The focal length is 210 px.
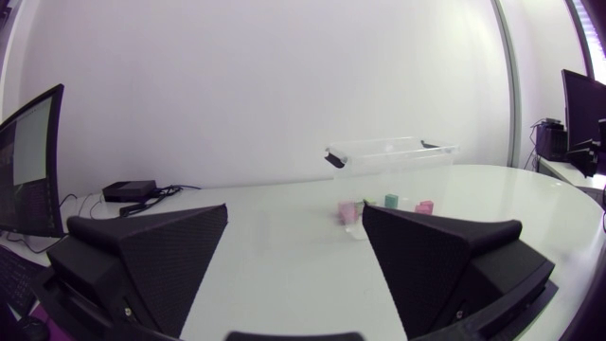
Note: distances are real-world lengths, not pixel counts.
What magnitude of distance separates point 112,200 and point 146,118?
0.38 m

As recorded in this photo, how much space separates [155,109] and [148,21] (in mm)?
420

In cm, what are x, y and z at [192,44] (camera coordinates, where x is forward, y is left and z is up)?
(69.1, 39.5, 43.0)

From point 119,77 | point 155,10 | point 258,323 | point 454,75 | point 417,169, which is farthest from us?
point 454,75

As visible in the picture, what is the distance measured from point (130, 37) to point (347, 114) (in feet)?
3.37

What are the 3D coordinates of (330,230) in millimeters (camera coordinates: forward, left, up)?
(447, -81, -167)

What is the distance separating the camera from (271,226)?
0.49 m

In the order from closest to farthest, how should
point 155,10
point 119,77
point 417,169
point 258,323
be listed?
point 258,323, point 417,169, point 155,10, point 119,77

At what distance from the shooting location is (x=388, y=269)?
7.5cm

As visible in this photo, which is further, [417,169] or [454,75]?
[454,75]

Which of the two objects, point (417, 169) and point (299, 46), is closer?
point (417, 169)

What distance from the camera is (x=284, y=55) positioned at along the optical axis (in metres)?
0.72

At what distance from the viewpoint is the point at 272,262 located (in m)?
0.35

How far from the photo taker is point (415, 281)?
5.7 centimetres

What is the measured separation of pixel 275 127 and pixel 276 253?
490 mm

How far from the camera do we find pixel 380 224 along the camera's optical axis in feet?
0.29

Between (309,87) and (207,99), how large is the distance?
379mm

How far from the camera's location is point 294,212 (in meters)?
0.55

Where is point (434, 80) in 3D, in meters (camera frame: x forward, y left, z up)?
(0.772, -0.626, 0.328)

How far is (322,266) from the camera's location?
1.086ft

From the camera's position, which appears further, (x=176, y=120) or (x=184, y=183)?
(x=184, y=183)

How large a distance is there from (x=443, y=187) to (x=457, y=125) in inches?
25.77

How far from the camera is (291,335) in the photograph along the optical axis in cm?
19.3
